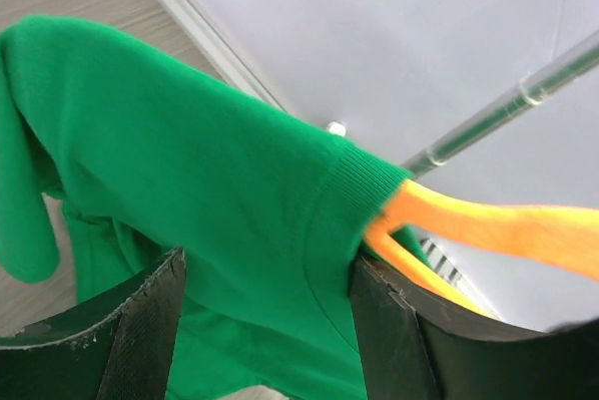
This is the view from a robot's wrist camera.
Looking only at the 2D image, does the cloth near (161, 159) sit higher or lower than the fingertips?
higher
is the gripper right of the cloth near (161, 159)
yep
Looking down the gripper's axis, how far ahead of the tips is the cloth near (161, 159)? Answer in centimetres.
3 centimetres
